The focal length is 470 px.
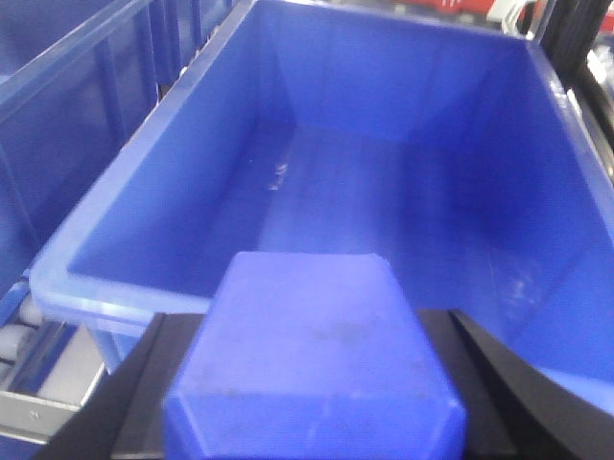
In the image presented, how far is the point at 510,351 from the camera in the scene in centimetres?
9.1

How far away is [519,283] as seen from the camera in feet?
1.418

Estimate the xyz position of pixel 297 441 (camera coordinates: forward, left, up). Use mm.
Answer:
(61, 1, -29)

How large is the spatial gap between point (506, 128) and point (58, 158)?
473 millimetres

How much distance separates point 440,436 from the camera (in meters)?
0.062

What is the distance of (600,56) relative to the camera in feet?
2.878

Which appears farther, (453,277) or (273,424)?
(453,277)

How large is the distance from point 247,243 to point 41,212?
19.5 cm

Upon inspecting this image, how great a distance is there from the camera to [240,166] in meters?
0.581

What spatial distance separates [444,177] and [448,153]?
54 millimetres

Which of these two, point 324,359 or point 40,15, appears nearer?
point 324,359

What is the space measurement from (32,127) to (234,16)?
0.233 meters

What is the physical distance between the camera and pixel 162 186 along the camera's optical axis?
1.195 ft

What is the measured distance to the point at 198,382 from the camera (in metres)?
0.066

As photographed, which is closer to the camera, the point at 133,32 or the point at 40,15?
the point at 133,32

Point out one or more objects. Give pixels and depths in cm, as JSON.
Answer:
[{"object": "deep blue bin", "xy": [402, 144], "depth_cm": 64.3}]

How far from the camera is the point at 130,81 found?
578mm

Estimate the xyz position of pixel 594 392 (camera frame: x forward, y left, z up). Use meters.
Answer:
(0.232, -0.140, -0.087)
